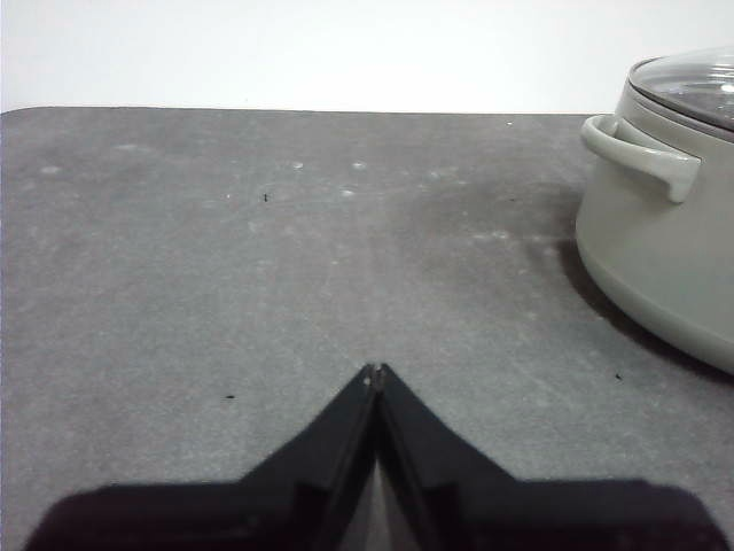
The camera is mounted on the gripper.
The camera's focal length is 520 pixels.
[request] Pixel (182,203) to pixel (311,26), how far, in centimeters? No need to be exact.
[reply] 34cm
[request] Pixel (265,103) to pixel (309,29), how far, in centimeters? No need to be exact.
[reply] 11cm
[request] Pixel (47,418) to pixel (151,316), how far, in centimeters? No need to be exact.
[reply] 9cm
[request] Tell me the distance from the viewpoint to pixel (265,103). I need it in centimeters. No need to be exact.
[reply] 72cm
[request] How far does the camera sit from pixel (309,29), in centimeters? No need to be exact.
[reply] 67cm
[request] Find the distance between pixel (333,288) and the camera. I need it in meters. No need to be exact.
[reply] 0.36m
